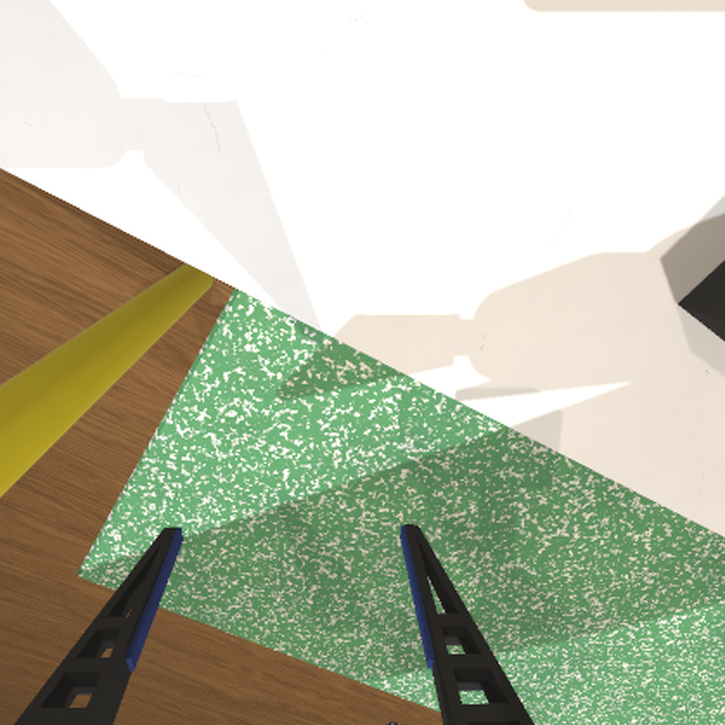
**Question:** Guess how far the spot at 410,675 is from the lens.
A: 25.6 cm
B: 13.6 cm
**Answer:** A

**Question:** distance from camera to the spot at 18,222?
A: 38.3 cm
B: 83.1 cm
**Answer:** B

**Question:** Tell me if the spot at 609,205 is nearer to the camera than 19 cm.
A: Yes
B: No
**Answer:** A

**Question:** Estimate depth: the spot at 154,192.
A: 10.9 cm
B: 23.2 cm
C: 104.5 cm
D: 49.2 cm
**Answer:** A

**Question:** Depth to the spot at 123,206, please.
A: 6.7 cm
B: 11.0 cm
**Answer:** B

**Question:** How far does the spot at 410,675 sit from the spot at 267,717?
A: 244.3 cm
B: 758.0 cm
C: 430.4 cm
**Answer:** A

